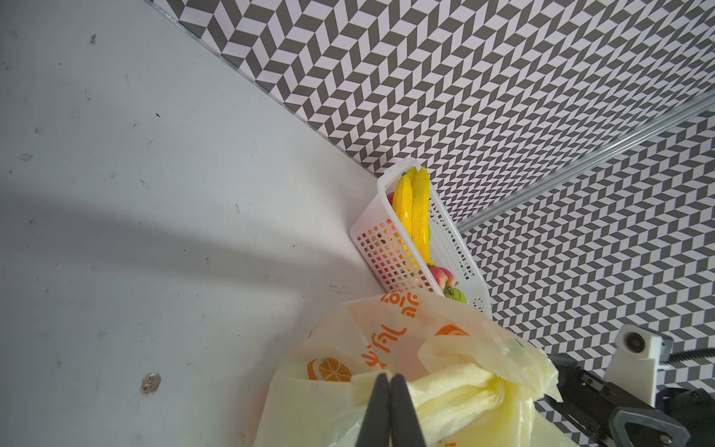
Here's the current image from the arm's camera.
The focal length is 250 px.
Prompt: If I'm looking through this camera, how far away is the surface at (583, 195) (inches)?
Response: approximately 29.6 inches

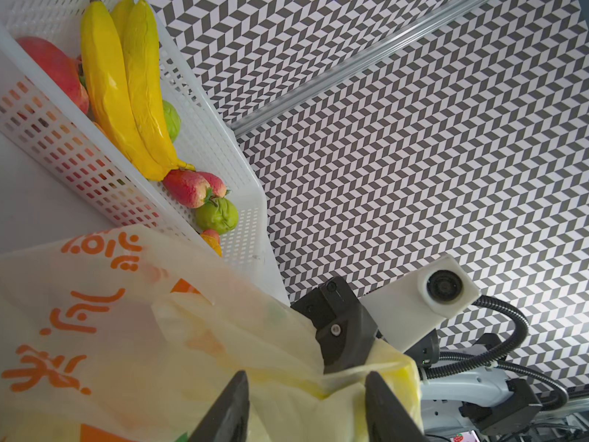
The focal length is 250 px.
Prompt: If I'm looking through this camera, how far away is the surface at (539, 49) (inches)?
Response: approximately 25.0 inches

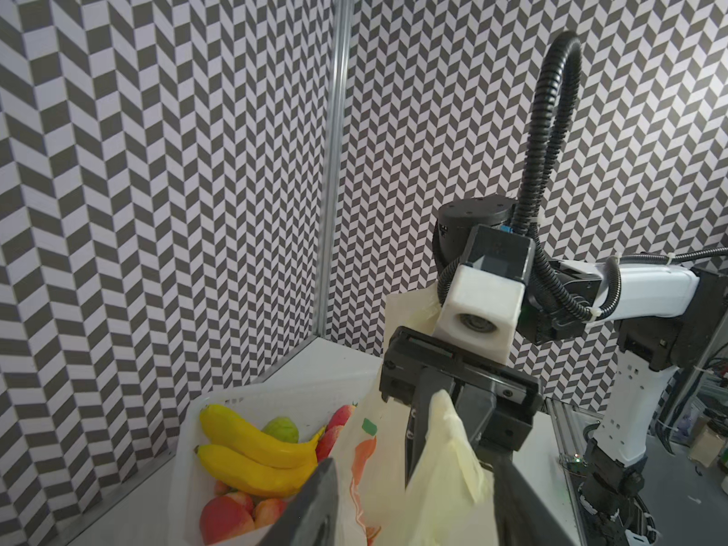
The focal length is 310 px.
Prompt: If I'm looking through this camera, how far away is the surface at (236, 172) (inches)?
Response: approximately 23.6 inches

